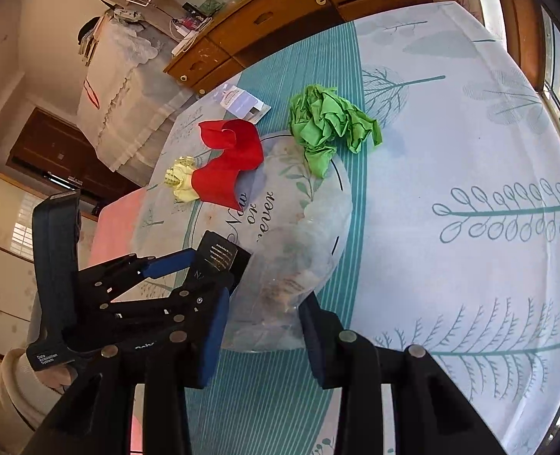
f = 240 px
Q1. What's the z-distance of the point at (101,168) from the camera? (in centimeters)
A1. 245.7 centimeters

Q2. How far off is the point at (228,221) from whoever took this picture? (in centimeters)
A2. 24.7 centimeters

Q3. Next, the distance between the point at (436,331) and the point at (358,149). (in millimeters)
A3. 140 millimeters

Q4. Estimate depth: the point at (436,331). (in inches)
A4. 4.2 inches

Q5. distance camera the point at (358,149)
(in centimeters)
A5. 17.1 centimeters

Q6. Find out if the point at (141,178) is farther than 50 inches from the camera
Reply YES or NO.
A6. YES

